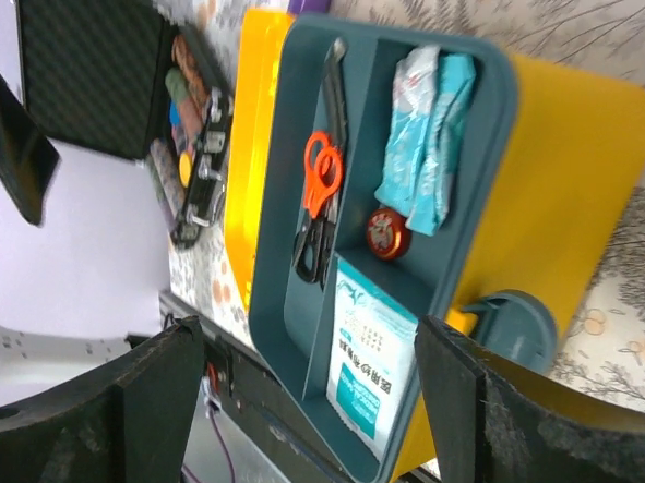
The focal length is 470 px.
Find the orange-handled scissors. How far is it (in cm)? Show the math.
Location: (325, 162)
Endpoints: (322, 210), (324, 132)
Size in the image = √((324 − 322)² + (210 − 132)²) = 78 px
Real size ≈ 4.4 cm
Depth = focal length × real size / size in the image = 470 × 4.4 / 78 = 26.5 cm
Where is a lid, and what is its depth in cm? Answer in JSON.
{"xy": [514, 327], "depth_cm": 18.6}
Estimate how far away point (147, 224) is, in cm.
101.4
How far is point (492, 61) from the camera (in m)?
0.15
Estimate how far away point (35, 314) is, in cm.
92.8
